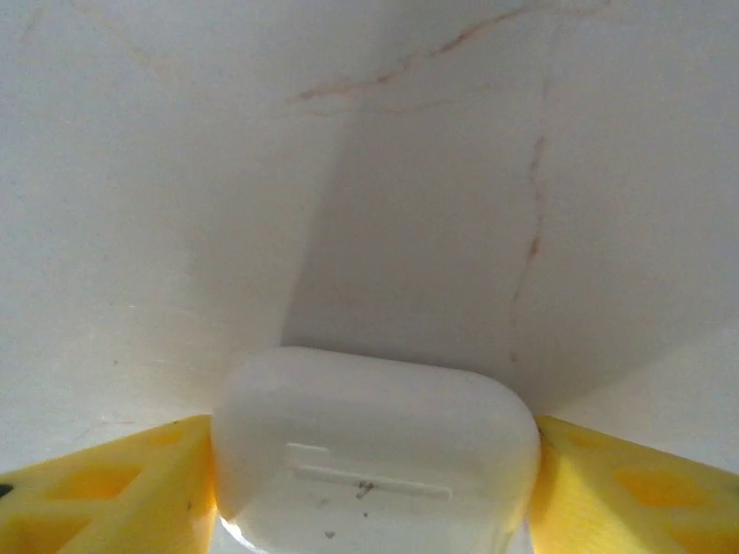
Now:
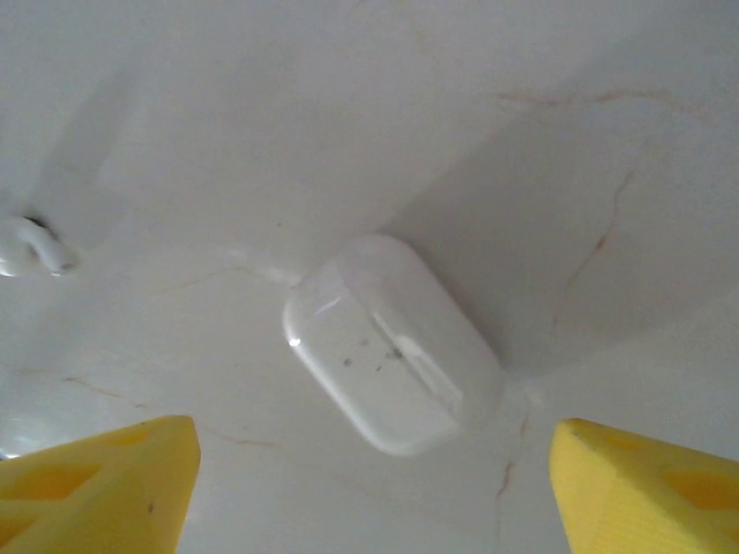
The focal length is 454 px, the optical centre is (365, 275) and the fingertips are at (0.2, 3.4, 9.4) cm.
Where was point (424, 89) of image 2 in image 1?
[196, 127]
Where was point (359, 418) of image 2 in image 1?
out of view
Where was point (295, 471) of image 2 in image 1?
out of view
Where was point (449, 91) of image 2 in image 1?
[234, 117]
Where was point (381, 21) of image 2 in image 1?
[75, 47]
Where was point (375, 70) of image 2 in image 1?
[113, 126]
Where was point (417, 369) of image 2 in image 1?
[402, 484]
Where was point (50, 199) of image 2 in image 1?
out of view
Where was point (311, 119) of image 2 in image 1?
[71, 225]
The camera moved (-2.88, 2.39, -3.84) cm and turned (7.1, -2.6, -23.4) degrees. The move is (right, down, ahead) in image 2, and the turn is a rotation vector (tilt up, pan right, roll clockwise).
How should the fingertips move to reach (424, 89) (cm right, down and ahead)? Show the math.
Same point in image 1: (196, 127)
Lens distortion: small
Without the rotation = (196, 127) rotated by (-7.1, 2.6, 23.4) degrees = (282, 140)
Shift in x = 282 - 424 = -142 px
Pixels from centre = 282 - 365 = -83 px
Depth = (focal length * move right - pixels from centre * move ahead) / shift = (454 * (-2.88) - (-83) * (-3.84)) / (-142) = (-1307.52 - 318.72) / (-142) = -1626.24 / (-142) = 11.5 cm
Right of the camera = (x - centre x) * depth / focal length = (424 - 365) * 11.5 / 454 = 1.5 cm
Down from the camera = (y - centre y) * depth / focal length = (89 - 275) * 11.5 / 454 = -4.7 cm
From the fingertips = (right, down, depth) - fingertips = (1.5, -4.7, 11.5) - (0.2, 3.4, 9.4) = (1.3, -8.1, 2.1) cm
Between the fingers? no
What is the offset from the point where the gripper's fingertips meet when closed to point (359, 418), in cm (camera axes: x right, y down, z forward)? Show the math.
Same point in image 1: out of view, so can't triangulate
Depth by eye ≈ 12.5 cm
Right of the camera = (x - centre x) * depth / focal length = (359 - 365) * 12.5 / 454 = -0.2 cm
Down from the camera = (y - centre y) * depth / focal length = (418 - 275) * 12.5 / 454 = 3.9 cm
From the fingertips = (right, down, depth) - fingertips = (-0.2, 3.9, 12.5) - (0.2, 3.4, 9.4) = (-0.4, 0.5, 3.1) cm
Between the fingers? no
